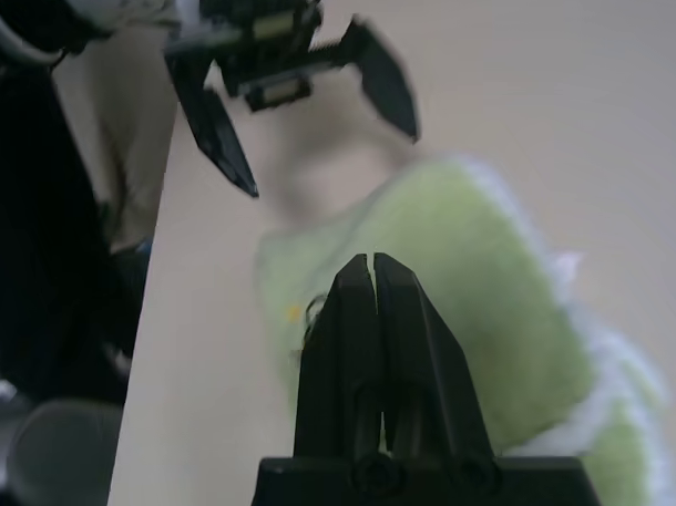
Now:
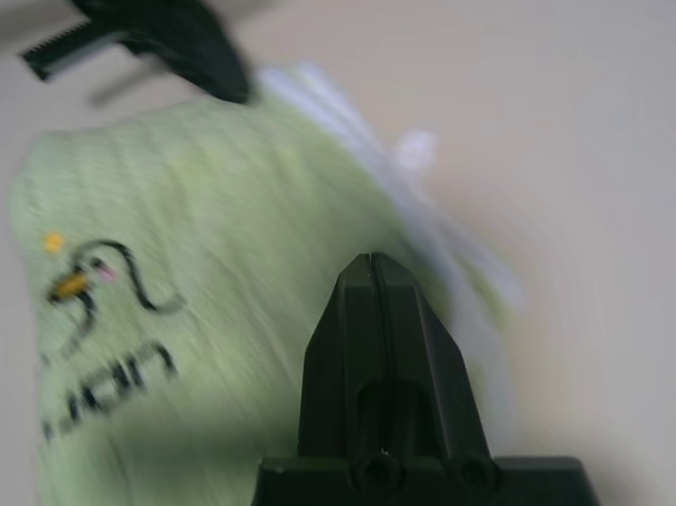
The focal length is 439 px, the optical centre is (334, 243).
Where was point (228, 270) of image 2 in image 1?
hidden
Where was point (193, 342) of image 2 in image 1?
hidden
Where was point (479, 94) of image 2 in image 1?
[643, 231]
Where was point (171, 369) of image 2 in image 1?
hidden
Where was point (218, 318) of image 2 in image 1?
hidden
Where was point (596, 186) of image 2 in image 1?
out of view
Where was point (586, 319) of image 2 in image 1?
out of view
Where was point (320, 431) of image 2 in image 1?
on the gripper
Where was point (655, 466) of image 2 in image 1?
out of view
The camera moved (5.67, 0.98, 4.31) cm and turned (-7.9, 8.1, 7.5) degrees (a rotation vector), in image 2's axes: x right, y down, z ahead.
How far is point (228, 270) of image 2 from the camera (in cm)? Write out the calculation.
In image 1: hidden, so can't triangulate
Depth ~ 13.5 cm
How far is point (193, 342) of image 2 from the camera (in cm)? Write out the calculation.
In image 1: hidden, so can't triangulate
Depth ~ 12.3 cm
